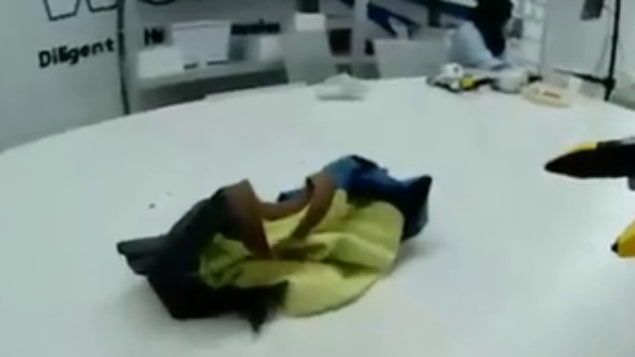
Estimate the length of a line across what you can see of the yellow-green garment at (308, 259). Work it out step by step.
Actual size ≈ 16.3 cm
Opposite edges: (233, 287), (402, 225)
Apparent size = √((402 - 233)² + (287 - 225)²) = 180 px
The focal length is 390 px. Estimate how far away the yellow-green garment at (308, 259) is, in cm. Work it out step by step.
Depth = focal length × actual size / apparent size = 390 × 16.3 / 180 = 35.3 cm
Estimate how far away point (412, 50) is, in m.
1.551
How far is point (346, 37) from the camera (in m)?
2.953
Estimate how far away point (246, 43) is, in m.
2.364
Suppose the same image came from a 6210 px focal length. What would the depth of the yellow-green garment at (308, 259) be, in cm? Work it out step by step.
Depth = focal length × actual size / apparent size = 6210 × 16.3 / 180 = 562.4 cm
